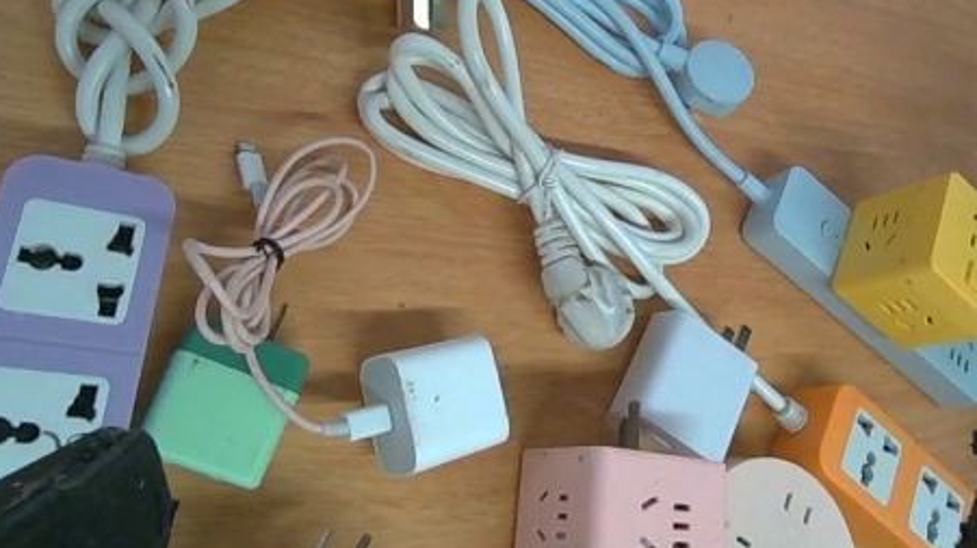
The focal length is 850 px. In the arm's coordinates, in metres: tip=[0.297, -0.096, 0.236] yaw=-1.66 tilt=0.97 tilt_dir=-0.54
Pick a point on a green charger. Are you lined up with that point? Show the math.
Green charger: at (211, 423)
Going straight down, the gripper lands at: (190, 500)
Offset right in the image: about -0.001 m
Offset up in the image: about 0.022 m
Image right, in the arm's axes = (cos(yaw), sin(yaw)) = (cos(-1.66), sin(-1.66)) = (-0.089, -0.996)
Image up, in the arm's axes = (-sin(yaw), cos(yaw)) = (0.996, -0.089)
Move = offset right * image right + offset up * image up = -0.001 * (-0.089, -0.996) + 0.022 * (0.996, -0.089) = (0.022, -0.001) m
New position = tip + move = (0.297, -0.096) + (0.022, -0.001) = (0.319, -0.097) m
Distance to move = sqrt(0.022^2 + (-0.001)^2) = 0.022 m
Lined up (within 0.02 m)? 0.022 >= 0.02, so no
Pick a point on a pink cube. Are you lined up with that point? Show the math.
Pink cube: at (620, 527)
Going straight down, the gripper lands at: (190, 500)
Offset right in the image: about 0.129 m
Offset up in the image: about -0.007 m
Image right, in the arm's axes = (cos(yaw), sin(yaw)) = (cos(-1.66), sin(-1.66)) = (-0.089, -0.996)
Image up, in the arm's axes = (-sin(yaw), cos(yaw)) = (0.996, -0.089)
Move = offset right * image right + offset up * image up = 0.129 * (-0.089, -0.996) + (-0.007) * (0.996, -0.089) = (-0.018, -0.128) m
New position = tip + move = (0.297, -0.096) + (-0.018, -0.128) = (0.279, -0.224) m
Distance to move = sqrt((-0.018)^2 + (-0.128)^2) = 0.129 m
Lined up (within 0.02 m)? 0.129 >= 0.02, so no
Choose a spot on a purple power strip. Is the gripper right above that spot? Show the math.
Purple power strip: at (48, 349)
Going straight down, the gripper lands at: (190, 500)
Offset right in the image: about -0.050 m
Offset up in the image: about 0.039 m
Image right, in the arm's axes = (cos(yaw), sin(yaw)) = (cos(-1.66), sin(-1.66)) = (-0.089, -0.996)
Image up, in the arm's axes = (-sin(yaw), cos(yaw)) = (0.996, -0.089)
Move = offset right * image right + offset up * image up = -0.050 * (-0.089, -0.996) + 0.039 * (0.996, -0.089) = (0.043, 0.046) m
New position = tip + move = (0.297, -0.096) + (0.043, 0.046) = (0.340, -0.050) m
Distance to move = sqrt(0.043^2 + 0.046^2) = 0.063 m
Lined up (within 0.02 m)? 0.063 >= 0.02, so no
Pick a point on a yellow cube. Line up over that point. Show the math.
Yellow cube: at (930, 267)
Going straight down, the gripper lands at: (190, 500)
Offset right in the image: about 0.279 m
Offset up in the image: about 0.102 m
Image right, in the arm's axes = (cos(yaw), sin(yaw)) = (cos(-1.66), sin(-1.66)) = (-0.089, -0.996)
Image up, in the arm's axes = (-sin(yaw), cos(yaw)) = (0.996, -0.089)
Move = offset right * image right + offset up * image up = 0.279 * (-0.089, -0.996) + 0.102 * (0.996, -0.089) = (0.077, -0.287) m
New position = tip + move = (0.297, -0.096) + (0.077, -0.287) = (0.374, -0.383) m
Distance to move = sqrt(0.077^2 + (-0.287)^2) = 0.297 m
Lined up before the move (within 0.02 m)? 0.297 >= 0.02, so no
